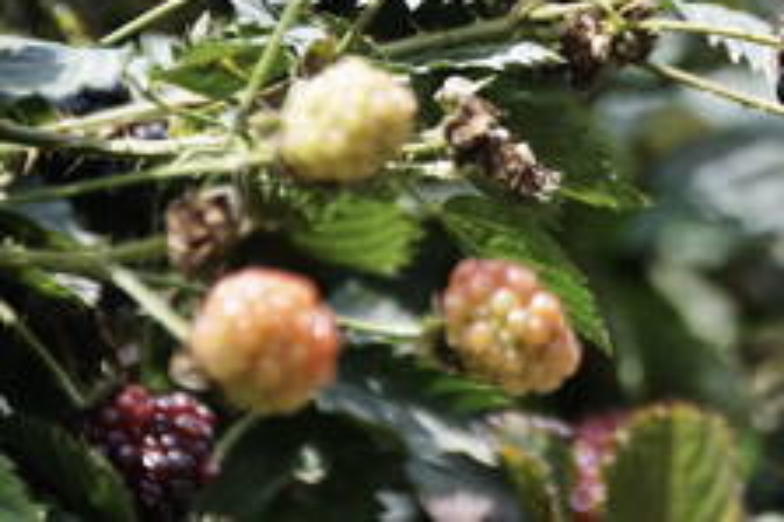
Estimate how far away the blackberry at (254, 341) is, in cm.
175.0
